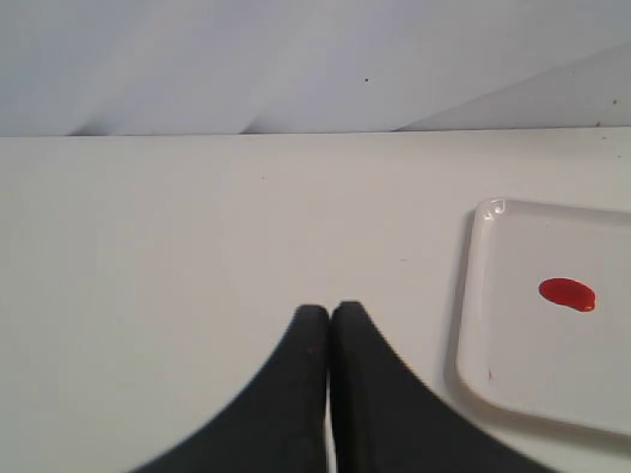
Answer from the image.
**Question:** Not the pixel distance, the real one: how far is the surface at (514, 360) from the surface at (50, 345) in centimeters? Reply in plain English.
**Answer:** Going straight from the surface at (514, 360) to the surface at (50, 345) covers 31.3cm.

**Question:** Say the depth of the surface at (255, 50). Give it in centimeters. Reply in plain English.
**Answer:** The surface at (255, 50) appears at a camera distance of 65.1cm.

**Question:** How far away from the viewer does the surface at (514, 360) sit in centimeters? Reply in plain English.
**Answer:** In camera coordinates, the surface at (514, 360) has a depth of 38.7cm.

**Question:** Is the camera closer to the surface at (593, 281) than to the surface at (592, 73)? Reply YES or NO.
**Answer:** YES

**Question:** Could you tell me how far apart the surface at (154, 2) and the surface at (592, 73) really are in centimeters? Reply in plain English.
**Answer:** Taking depth into account, the surface at (154, 2) and the surface at (592, 73) are 49.2cm apart.

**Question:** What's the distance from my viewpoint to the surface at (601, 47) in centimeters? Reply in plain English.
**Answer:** The camera depth at the surface at (601, 47) is 64.8cm.

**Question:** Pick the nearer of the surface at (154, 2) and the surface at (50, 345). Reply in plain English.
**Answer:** Between the surface at (154, 2) and the surface at (50, 345), the lens is nearest to the surface at (50, 345).

